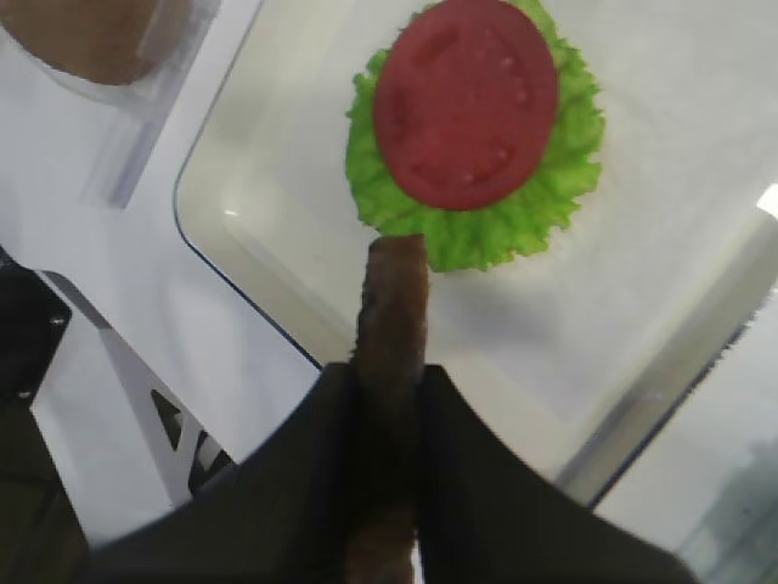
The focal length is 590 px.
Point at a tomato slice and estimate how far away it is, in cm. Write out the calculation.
Pixel: (466, 94)
Opposite edges: (375, 105), (556, 105)
Apparent size = 556 - 375 = 181 px
Actual size ≈ 7.8 cm
Depth = focal length * actual size / apparent size = 590 * 7.8 / 181 = 25.4 cm
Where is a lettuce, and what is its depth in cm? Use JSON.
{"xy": [481, 237], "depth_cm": 24.9}
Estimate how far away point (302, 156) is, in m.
0.313
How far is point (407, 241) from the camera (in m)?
0.127
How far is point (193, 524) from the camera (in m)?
0.063
